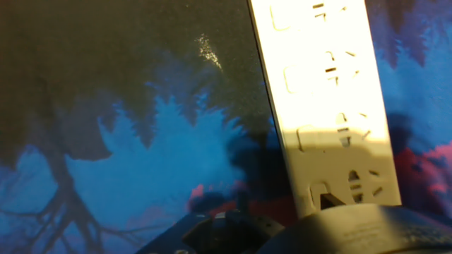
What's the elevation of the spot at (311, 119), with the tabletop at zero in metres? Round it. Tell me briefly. Relative to the tabletop, the height of the spot at (311, 119) is 0.03 m.
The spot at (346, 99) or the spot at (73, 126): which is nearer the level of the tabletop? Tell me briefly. Of the spot at (346, 99) and the spot at (73, 126), the spot at (73, 126) is lower.
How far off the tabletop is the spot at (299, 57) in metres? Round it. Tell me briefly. Measured up from the tabletop, the spot at (299, 57) is at 0.03 m.
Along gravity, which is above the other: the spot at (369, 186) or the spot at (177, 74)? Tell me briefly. The one that's higher is the spot at (369, 186).
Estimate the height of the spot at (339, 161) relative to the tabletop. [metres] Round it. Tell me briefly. Relative to the tabletop, the height of the spot at (339, 161) is 0.03 m.
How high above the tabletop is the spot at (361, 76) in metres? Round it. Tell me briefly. Relative to the tabletop, the height of the spot at (361, 76) is 0.03 m.
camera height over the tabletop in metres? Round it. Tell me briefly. The lens's height over the tabletop is 0.24 m.
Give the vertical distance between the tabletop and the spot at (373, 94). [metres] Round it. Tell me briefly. Measured up from the tabletop, the spot at (373, 94) is at 0.03 m.
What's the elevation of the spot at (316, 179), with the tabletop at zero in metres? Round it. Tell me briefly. Relative to the tabletop, the height of the spot at (316, 179) is 0.03 m.
